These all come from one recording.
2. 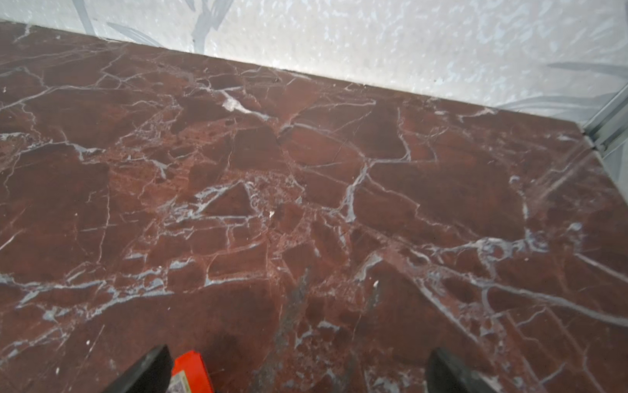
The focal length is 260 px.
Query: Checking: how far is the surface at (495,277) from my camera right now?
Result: 21.8cm
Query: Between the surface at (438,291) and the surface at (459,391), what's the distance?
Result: 14.0cm
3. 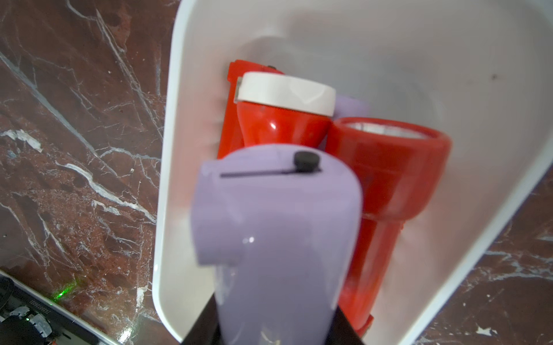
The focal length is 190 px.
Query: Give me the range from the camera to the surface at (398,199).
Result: 7.5cm
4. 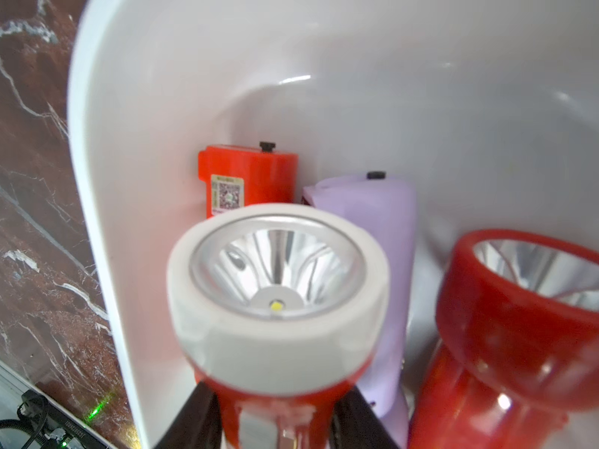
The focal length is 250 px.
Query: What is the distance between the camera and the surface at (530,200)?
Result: 9.6cm
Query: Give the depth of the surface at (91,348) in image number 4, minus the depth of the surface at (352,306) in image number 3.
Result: 13.6cm
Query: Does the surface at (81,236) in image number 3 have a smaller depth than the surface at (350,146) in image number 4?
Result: no
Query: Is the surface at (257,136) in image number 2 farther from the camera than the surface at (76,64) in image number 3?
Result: yes
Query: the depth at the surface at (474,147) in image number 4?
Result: 9.5cm
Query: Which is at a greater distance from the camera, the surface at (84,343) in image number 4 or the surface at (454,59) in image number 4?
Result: the surface at (84,343) in image number 4
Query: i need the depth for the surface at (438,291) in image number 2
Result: 20.5cm
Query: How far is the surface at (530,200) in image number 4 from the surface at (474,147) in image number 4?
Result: 2.5cm
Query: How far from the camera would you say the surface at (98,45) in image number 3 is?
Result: 16.5cm
